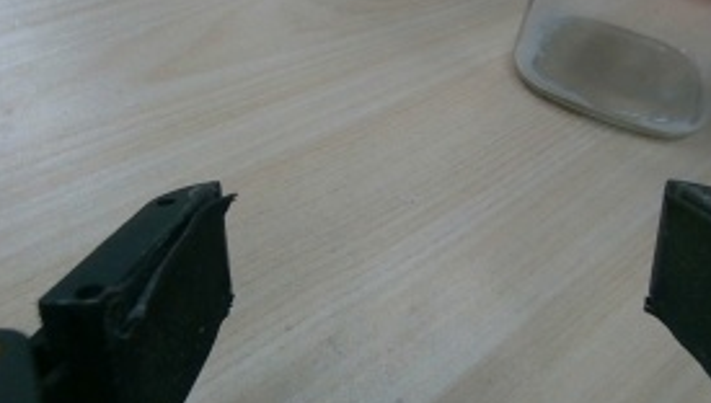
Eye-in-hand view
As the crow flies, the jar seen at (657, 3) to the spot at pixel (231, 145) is 14 centimeters.
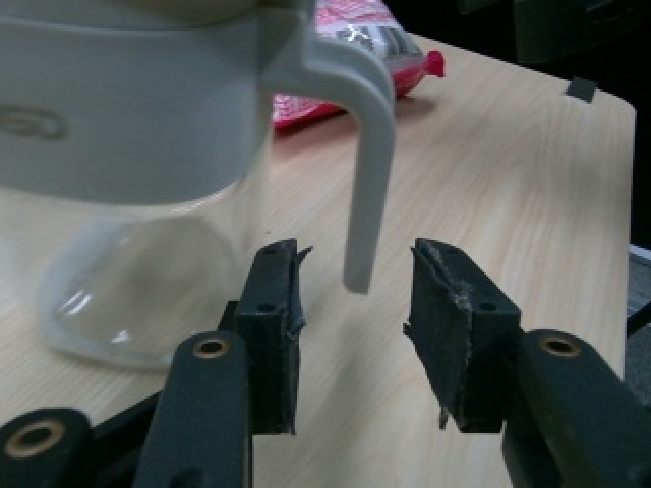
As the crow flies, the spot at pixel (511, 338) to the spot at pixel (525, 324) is 12 centimeters.
